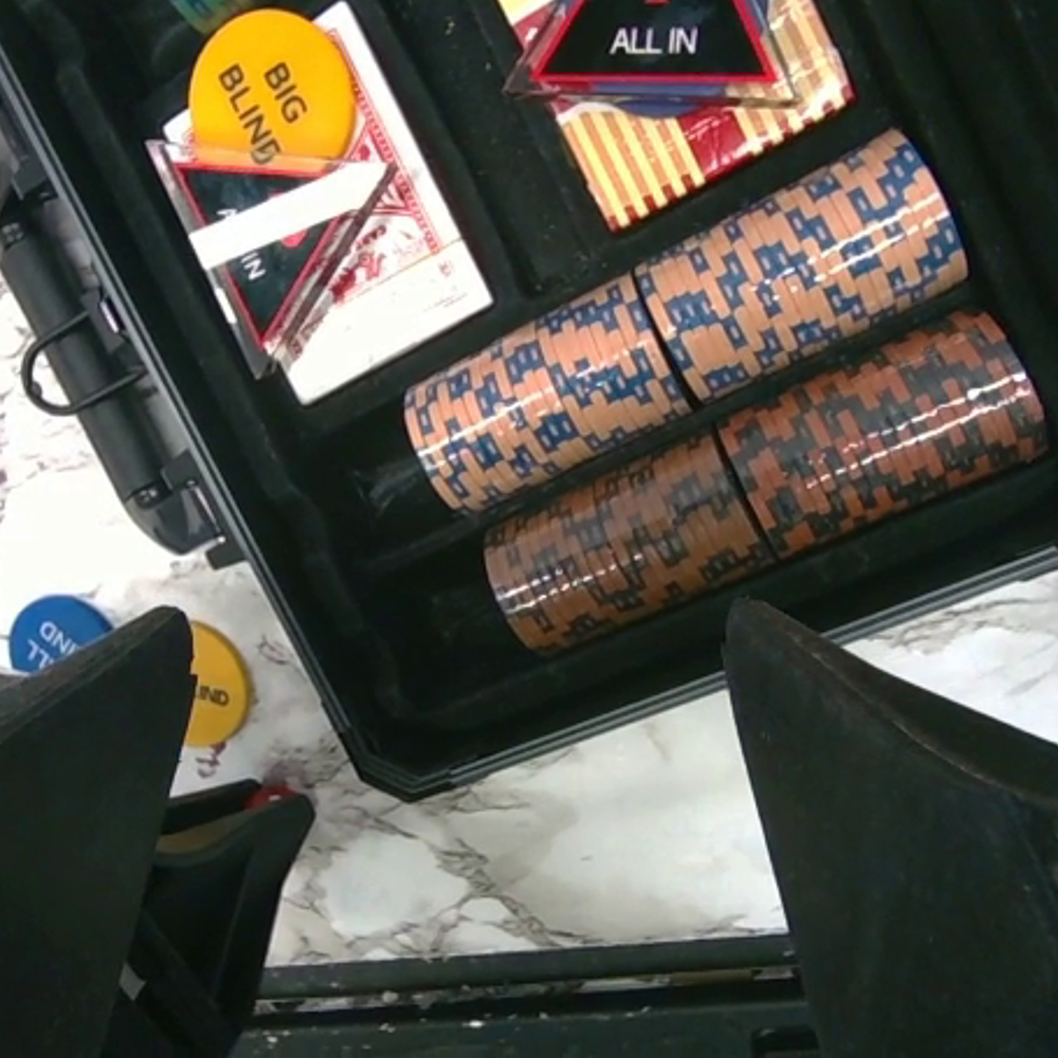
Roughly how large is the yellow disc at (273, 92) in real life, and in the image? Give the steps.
Real span: about 3.8 cm
Edges: (273, 10), (273, 156)
Span in pixels = 156 - 10 = 146 px
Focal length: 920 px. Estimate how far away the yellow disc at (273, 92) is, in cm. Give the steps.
Distance = focal length * real span / span in pixels = 920 * 3.8 / 146 = 23.9 cm
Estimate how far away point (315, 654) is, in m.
0.257
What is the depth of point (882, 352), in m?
0.219
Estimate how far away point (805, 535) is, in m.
0.224
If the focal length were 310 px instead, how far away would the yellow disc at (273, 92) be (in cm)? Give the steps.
Distance = focal length * real span / span in pixels = 310 * 3.8 / 146 = 8.1 cm
